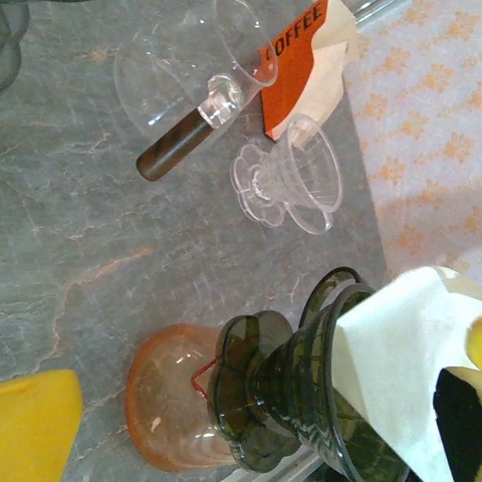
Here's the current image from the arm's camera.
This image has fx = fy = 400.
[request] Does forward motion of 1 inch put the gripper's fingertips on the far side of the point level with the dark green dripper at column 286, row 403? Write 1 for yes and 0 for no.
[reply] 0
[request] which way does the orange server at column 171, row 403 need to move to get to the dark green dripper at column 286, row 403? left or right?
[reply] Right
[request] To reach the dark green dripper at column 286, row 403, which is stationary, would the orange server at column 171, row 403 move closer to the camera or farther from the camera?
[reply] Closer
